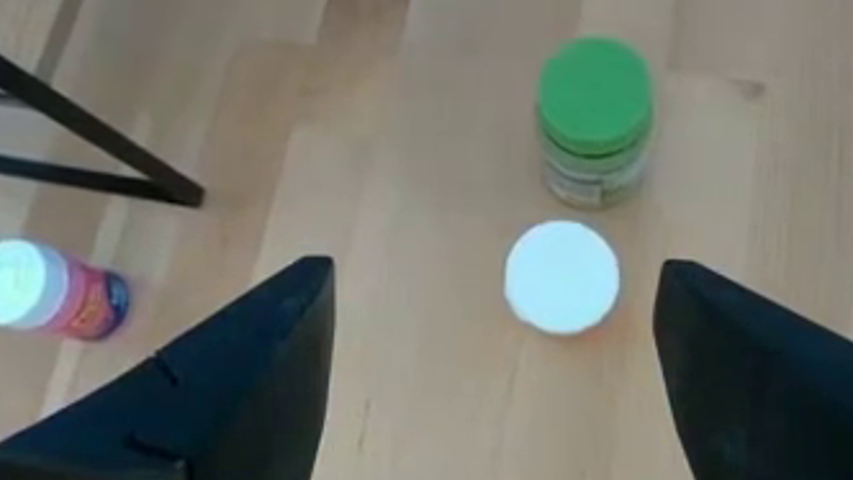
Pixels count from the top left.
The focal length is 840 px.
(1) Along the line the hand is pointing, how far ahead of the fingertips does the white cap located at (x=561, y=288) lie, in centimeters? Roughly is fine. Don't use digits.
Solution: Twenty centimetres.
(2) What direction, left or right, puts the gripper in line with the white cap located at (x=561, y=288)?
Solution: Right.
